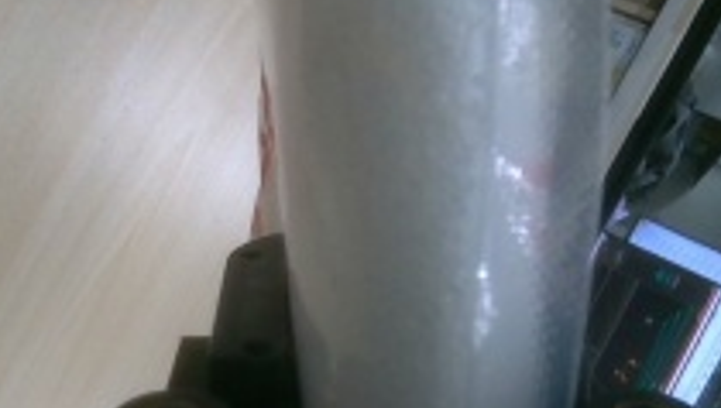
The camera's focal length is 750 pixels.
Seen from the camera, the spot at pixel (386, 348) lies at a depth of 68 mm.
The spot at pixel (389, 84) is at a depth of 63 mm.
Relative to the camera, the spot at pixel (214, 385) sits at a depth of 79 mm.
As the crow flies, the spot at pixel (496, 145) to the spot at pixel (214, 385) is 39 mm.
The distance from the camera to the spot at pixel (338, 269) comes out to 69 mm.
